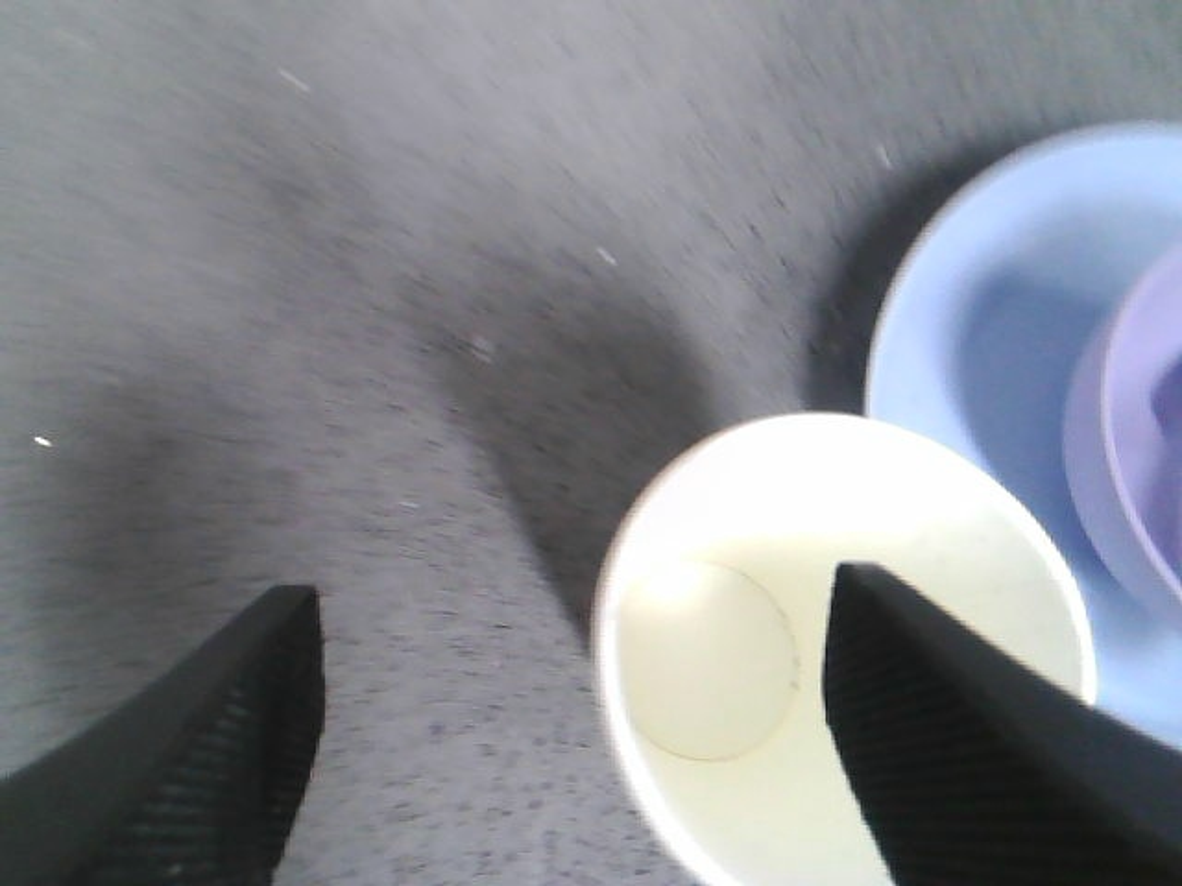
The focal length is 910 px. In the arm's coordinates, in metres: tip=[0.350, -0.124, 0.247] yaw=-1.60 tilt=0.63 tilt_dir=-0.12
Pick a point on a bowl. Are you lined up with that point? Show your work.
Bowl: at (1118, 484)
Spot straight below the gripper: (517, 628)
Error right in the image ≈ 0.162 m
Error up in the image ≈ 0.041 m
Image right, in the arm's axes = (cos(yaw), sin(yaw)) = (cos(-1.60), sin(-1.60)) = (-0.029, -1.000)
Image up, in the arm's axes = (-sin(yaw), cos(yaw)) = (1.000, -0.029)
Move = error right · image right + error up · image up = 0.162 · (-0.029, -1.000) + 0.041 · (1.000, -0.029) = (0.036, -0.163) m
Target = tip + move = (0.350, -0.124) + (0.036, -0.163) = (0.386, -0.287) m
Distance to move = √(0.036² + (-0.163)²) = 0.167 m
Lined up (within 0.02 m)? 0.167 ≥ 0.02, so no
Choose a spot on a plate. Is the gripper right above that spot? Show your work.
Plate: at (1000, 296)
Spot straight below the gripper: (517, 628)
Error right in the image ≈ 0.160 m
Error up in the image ≈ 0.111 m
Image right, in the arm's axes = (cos(yaw), sin(yaw)) = (cos(-1.60), sin(-1.60)) = (-0.029, -1.000)
Image up, in the arm's axes = (-sin(yaw), cos(yaw)) = (1.000, -0.029)
Move = error right · image right + error up · image up = 0.160 · (-0.029, -1.000) + 0.111 · (1.000, -0.029) = (0.106, -0.163) m
Target = tip + move = (0.350, -0.124) + (0.106, -0.163) = (0.456, -0.287) m
Distance to move = √(0.106² + (-0.163)²) = 0.194 m
Lined up (within 0.02 m)? 0.194 ≥ 0.02, so no
